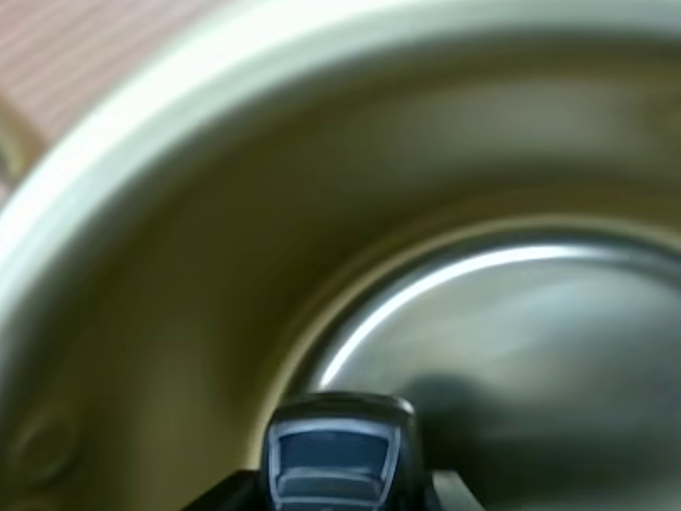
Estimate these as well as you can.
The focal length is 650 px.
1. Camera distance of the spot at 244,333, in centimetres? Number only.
14.4
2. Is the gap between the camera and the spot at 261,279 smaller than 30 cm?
yes
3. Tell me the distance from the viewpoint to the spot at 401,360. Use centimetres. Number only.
13.4
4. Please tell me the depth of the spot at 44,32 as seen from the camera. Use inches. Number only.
7.2
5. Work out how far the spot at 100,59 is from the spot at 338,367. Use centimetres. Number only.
10.0
